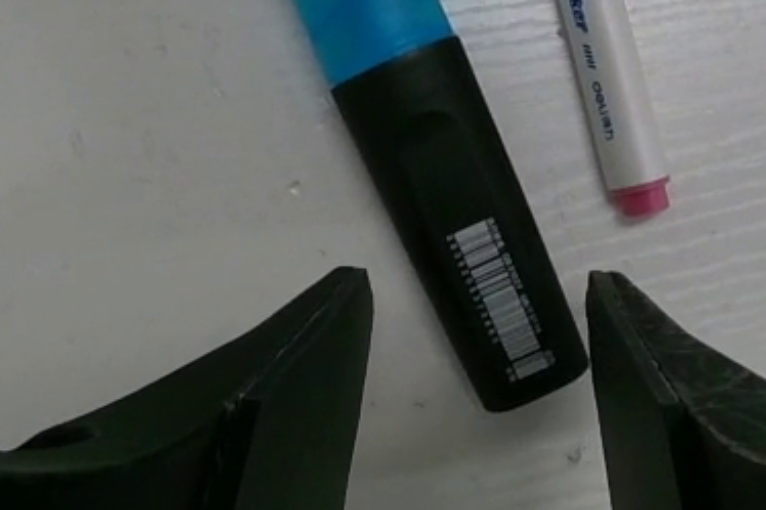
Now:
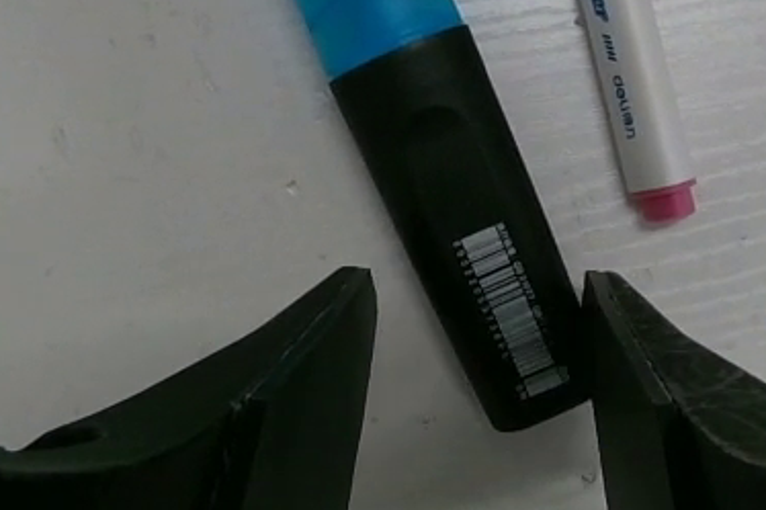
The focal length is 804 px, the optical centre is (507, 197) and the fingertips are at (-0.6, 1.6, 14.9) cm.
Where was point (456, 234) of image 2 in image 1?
[450, 228]
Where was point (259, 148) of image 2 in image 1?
[264, 151]
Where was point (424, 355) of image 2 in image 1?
[419, 342]
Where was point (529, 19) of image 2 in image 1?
[515, 30]
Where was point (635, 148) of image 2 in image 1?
[614, 149]
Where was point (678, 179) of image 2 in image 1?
[653, 176]
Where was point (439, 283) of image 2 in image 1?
[434, 275]
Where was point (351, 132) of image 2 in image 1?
[351, 135]
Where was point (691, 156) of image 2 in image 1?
[665, 156]
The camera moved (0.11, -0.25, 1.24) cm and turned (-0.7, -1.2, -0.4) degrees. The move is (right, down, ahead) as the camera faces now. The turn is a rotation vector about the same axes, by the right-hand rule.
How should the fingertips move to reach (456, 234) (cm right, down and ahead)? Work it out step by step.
Match in image 1: (450, 228)
Lens distortion: small
With the camera's turn undone = (450, 228) rotated by (0.7, 1.2, 0.4) degrees = (467, 218)
Disparity in y = 218 - 234 = -16 px
Pixels from centre = 218 - 197 = 21 px
Depth = (focal length × move down - pixels from centre × move ahead) / disparity = (804 × (-0.25) - 21 × 1.24) / (-16) = (-201 - 26.04) / (-16) = -227.04 / (-16) = 14.2 cm
Right of the camera = (x - centre x) × depth / focal length = (456 - 507) × 14.2 / 804 = -0.9 cm
Down from the camera = (y - centre y) × depth / focal length = (234 - 197) × 14.2 / 804 = 0.7 cm
Offset = (right, down, depth) - fingertips = (-0.9, 0.7, 14.2) - (-0.6, 1.6, 14.9) = (-0.3, -0.9, -0.7) cm
Between the fingers? maybe
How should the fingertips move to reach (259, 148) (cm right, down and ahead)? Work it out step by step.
Match in image 1: (264, 151)
Lens distortion: small
With the camera's turn undone = (264, 151) rotated by (0.7, 1.2, 0.4) degrees = (282, 140)
Disparity in x = 282 - 259 = 23 px
Pixels from centre = 282 - 507 = -225 px
Depth = (focal length × move right - pixels from centre × move ahead) / disparity = (804 × 0.11 - (-225) × 1.24) / 23 = (88.44 - (-279)) / 23 = 367.44 / 23 = 16.0 cm
Right of the camera = (x - centre x) × depth / focal length = (259 - 507) × 16.0 / 804 = -4.9 cm
Down from the camera = (y - centre y) × depth / focal length = (148 - 197) × 16.0 / 804 = -1.0 cm
Offset = (right, down, depth) - fingertips = (-4.9, -1.0, 16.0) - (-0.6, 1.6, 14.9) = (-4.3, -2.6, 1.1) cm
Between the fingers? no
